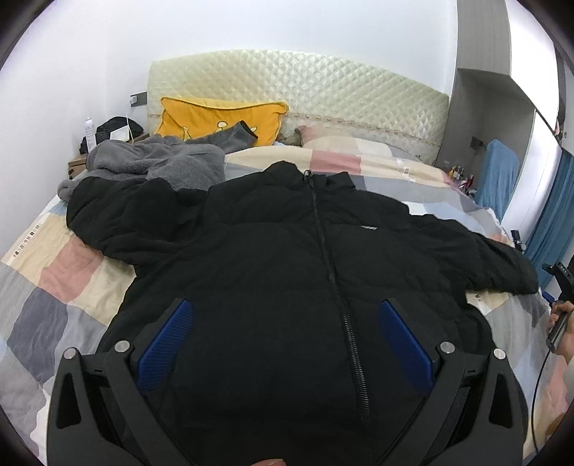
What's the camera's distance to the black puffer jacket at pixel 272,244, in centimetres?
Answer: 33.3 centimetres
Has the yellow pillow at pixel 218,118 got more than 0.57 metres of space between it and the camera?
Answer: yes
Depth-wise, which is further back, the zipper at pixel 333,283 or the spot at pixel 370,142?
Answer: the spot at pixel 370,142
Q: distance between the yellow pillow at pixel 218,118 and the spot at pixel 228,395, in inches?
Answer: 39.8 inches
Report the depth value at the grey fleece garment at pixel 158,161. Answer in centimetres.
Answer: 48.5 centimetres
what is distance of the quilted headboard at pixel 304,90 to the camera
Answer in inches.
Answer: 35.7 inches
